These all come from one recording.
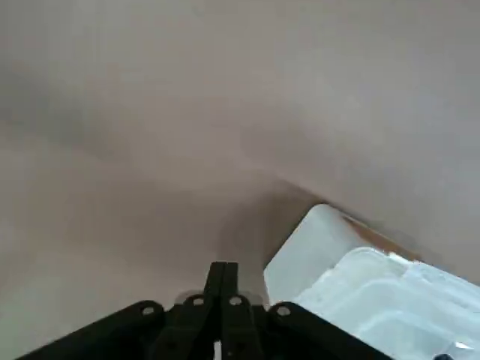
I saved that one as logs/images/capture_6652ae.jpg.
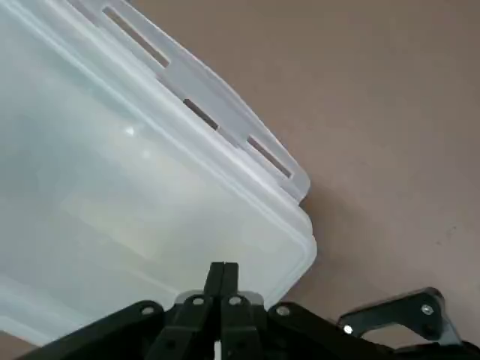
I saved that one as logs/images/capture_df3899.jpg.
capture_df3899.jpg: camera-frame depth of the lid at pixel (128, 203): 26.8 cm.
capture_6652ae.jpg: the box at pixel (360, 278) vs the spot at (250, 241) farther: The spot at (250, 241).
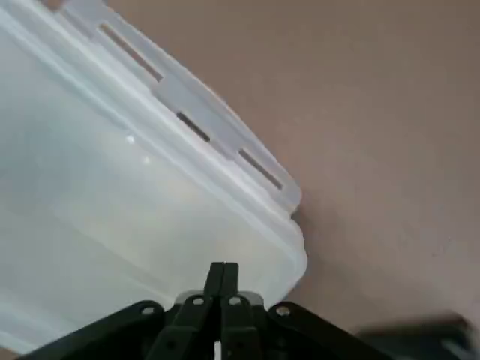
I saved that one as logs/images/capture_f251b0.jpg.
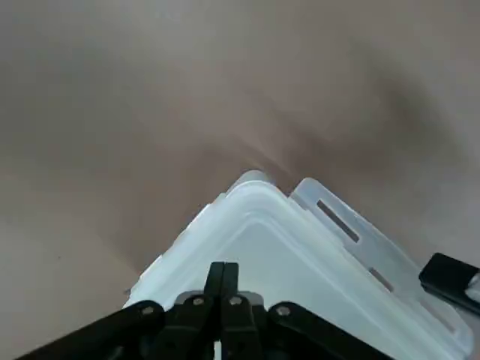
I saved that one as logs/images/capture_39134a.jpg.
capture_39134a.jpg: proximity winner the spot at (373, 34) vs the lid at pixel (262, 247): The lid at pixel (262, 247).
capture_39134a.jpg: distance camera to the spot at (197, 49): 26.8 cm.
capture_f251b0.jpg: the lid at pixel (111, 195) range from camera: 26.2 cm.
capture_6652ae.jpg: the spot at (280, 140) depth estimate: 32.4 cm.
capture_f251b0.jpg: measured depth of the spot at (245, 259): 26.1 cm.
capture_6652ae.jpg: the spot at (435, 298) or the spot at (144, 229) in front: The spot at (435, 298).
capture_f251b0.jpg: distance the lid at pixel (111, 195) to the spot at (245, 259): 13.3 cm.
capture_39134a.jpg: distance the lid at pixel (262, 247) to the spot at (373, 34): 22.2 cm.
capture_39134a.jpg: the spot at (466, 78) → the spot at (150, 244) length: 34.3 cm.
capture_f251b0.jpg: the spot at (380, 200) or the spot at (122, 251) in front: The spot at (122, 251).
